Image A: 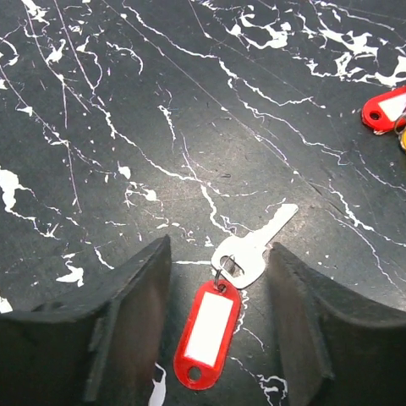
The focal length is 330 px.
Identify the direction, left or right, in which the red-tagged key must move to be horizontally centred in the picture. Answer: left
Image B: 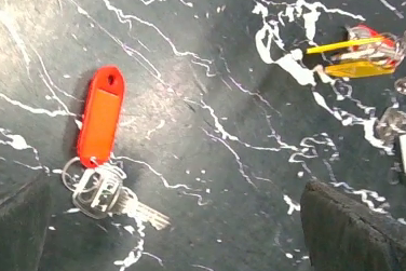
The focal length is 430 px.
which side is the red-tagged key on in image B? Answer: left
